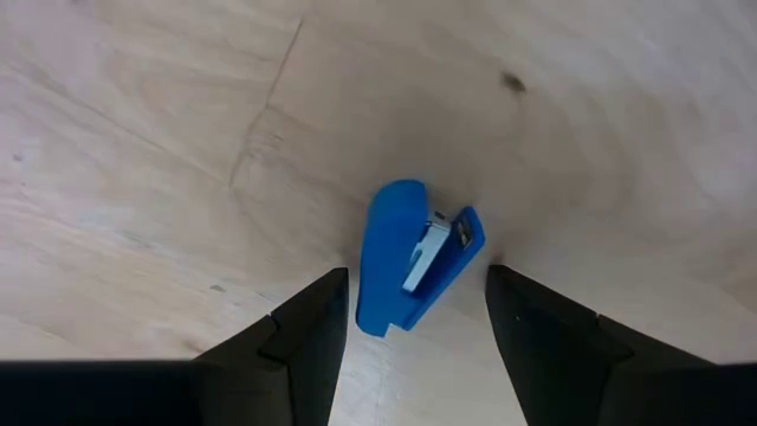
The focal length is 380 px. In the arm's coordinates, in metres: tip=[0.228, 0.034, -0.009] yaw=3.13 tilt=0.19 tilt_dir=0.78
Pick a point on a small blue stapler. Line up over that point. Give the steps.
Small blue stapler: pixel (412, 256)
Where the gripper would land: (417, 280)
Gap right in the picture ≈ -0.001 m
Gap up in the picture ≈ 0.017 m
Picture right, in the arm's axes = (cos(yaw), sin(yaw)) = (cos(3.13), sin(3.13)) = (-1.000, 0.012)
Picture up, in the arm's axes = (-sin(yaw), cos(yaw)) = (-0.012, -1.000)
Move = gap right × picture right + gap up × picture up = -0.001 × (-1.000, 0.012) + 0.017 × (-0.012, -1.000) = (0.001, -0.017) m
Goal = tip + move = (0.228, 0.034) + (0.001, -0.017) = (0.229, 0.017) m
Distance to move = √(0.001² + (-0.017)²) = 0.017 m
Lined up to begin with (within 0.02 m)? 0.017 < 0.02, so yes
